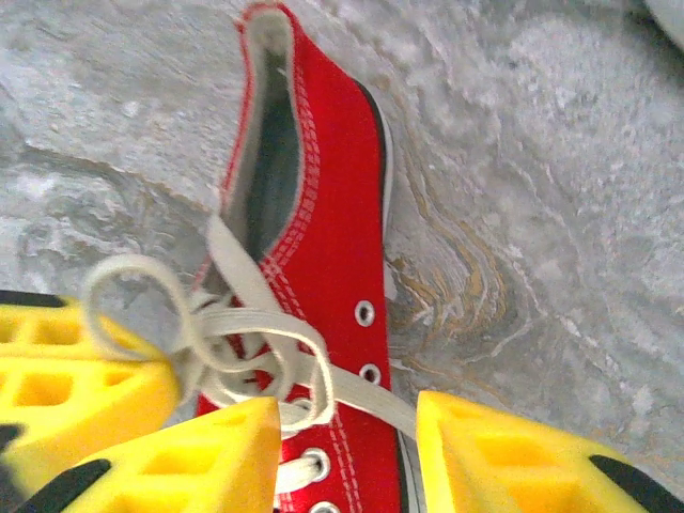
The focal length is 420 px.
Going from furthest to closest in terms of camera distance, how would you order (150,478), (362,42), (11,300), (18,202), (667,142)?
(18,202) > (362,42) > (667,142) > (11,300) > (150,478)

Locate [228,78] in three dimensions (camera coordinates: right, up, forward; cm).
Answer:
(-6.2, 9.6, 22.3)

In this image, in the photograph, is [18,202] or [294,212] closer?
[294,212]

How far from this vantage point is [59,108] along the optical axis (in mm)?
264

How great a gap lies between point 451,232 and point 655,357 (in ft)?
0.271

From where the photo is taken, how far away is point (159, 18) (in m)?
0.249

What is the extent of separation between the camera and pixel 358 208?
140 millimetres

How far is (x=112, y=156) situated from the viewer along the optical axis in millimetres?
241

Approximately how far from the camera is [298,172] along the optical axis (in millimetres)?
130

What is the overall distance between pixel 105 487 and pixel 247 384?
0.206 feet

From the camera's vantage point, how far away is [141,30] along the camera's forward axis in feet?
0.827

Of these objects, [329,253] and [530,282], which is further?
[530,282]

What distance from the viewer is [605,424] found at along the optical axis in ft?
0.469

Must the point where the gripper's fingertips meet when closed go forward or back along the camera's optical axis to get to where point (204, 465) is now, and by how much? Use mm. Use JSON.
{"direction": "back", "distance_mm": 20}

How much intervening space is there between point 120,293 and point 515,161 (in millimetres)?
204

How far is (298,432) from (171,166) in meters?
0.165

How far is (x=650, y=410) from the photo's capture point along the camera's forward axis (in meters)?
0.140

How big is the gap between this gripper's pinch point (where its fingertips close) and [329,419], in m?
0.030

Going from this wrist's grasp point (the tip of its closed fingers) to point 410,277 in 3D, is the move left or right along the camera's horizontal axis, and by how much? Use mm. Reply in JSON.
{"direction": "right", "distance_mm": 27}

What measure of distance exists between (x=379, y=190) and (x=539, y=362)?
86 millimetres

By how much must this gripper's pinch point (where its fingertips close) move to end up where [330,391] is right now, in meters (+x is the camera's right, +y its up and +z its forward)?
(-0.005, -0.002, 0.022)

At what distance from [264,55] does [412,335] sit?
116mm

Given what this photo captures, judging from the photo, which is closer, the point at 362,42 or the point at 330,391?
the point at 330,391

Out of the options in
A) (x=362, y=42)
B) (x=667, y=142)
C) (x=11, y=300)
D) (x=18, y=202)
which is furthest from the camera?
(x=18, y=202)

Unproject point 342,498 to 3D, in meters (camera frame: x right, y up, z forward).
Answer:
(0.000, -0.073, 0.124)

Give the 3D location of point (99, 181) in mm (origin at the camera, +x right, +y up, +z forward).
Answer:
(-142, 44, 241)

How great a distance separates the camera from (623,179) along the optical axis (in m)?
0.154
